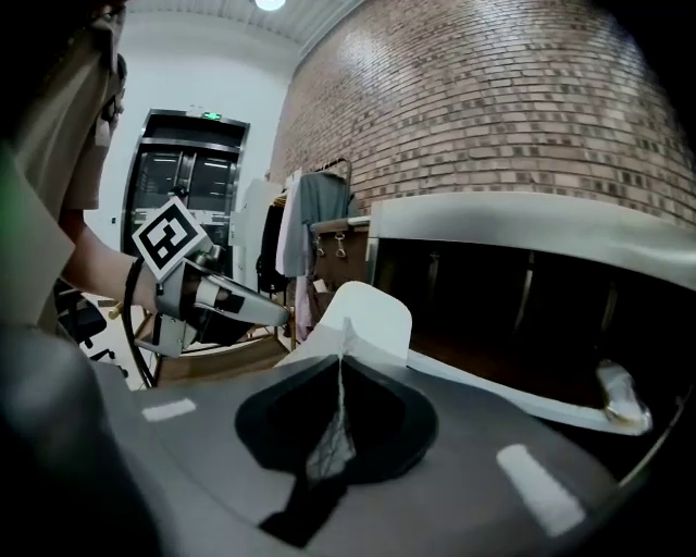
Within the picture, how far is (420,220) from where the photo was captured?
263 millimetres

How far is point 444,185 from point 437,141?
0.833ft

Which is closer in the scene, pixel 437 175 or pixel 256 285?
pixel 437 175

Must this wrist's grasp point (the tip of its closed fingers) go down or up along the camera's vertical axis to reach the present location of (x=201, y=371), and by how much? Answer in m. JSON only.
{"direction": "down", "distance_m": 0.395}

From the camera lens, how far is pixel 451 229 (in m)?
0.225

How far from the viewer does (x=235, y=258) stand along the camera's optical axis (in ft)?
8.578

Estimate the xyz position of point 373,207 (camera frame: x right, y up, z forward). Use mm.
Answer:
(64, 148, 334)

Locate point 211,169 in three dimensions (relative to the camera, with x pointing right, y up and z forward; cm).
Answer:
(-234.3, 190.4, 213.9)

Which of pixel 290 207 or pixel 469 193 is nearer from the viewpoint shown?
pixel 469 193

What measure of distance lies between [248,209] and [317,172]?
1.629 m

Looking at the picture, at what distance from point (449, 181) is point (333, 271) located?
0.691 m

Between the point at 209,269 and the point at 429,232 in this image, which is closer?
the point at 209,269

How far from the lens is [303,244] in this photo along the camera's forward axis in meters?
0.740

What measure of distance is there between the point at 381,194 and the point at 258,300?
0.971m

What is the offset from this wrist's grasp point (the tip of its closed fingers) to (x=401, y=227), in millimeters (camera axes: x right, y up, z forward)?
(115, 144, 185)

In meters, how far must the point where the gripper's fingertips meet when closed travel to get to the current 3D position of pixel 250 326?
0.132

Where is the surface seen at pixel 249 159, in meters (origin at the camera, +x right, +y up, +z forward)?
(-1.725, 2.148, 2.402)

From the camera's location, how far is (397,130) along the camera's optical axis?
0.782 m

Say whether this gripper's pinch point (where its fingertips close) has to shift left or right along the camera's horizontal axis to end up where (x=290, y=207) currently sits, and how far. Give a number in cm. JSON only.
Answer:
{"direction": "left", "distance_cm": 25.6}

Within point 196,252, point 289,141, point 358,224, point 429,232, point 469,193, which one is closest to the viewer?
point 196,252

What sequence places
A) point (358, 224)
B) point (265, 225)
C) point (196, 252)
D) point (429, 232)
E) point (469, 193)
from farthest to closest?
point (265, 225), point (358, 224), point (429, 232), point (469, 193), point (196, 252)

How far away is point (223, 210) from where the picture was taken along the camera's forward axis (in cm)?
247.2

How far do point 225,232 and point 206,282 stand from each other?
128.18 inches

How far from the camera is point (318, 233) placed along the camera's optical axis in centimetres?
49.2

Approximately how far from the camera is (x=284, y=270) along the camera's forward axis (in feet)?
2.492

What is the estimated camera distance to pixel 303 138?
5.377 feet

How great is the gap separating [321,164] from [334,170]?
1.946 feet
